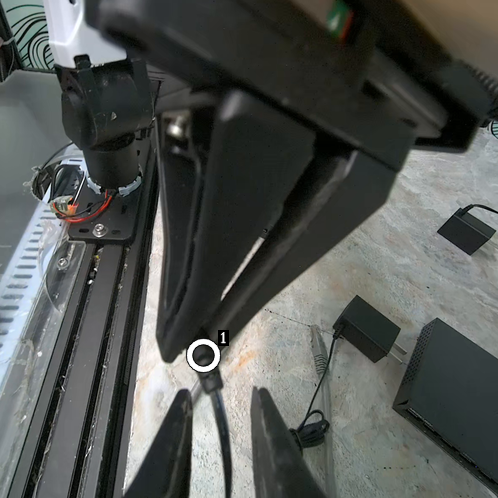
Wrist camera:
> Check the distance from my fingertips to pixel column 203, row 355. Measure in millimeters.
20 millimeters
